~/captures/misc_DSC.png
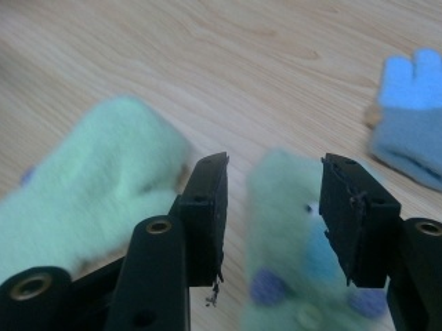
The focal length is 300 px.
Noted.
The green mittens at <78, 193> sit 6.1 inches from the camera.
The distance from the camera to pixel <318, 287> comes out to 5.1 inches.
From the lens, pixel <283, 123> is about 7.8 inches away.
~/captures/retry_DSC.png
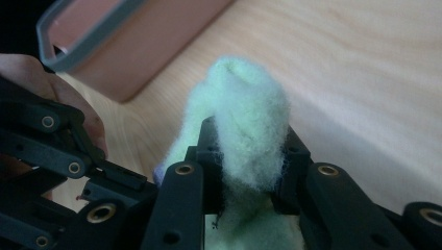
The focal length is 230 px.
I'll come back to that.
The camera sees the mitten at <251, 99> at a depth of 3.2 inches.
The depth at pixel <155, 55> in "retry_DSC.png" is 10.6 inches.
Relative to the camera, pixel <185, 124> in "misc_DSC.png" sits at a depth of 7.9 inches.
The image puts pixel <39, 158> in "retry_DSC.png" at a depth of 3.2 inches.
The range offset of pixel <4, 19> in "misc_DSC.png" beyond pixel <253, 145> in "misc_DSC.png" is 2.8 inches.
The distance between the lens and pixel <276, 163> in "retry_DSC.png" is 3.1 inches.
